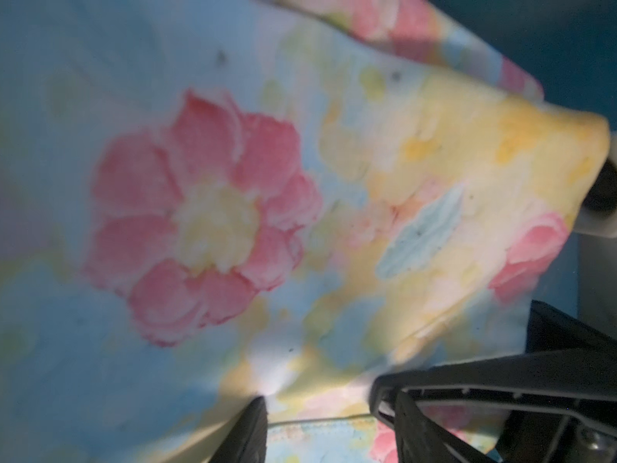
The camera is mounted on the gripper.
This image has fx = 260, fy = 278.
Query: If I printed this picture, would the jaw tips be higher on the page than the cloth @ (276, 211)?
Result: No.
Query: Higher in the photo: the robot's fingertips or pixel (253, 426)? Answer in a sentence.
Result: The robot's fingertips are higher in the photo.
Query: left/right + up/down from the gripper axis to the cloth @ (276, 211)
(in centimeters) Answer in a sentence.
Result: Translate 1.6 centimeters to the left and 6.3 centimeters up.
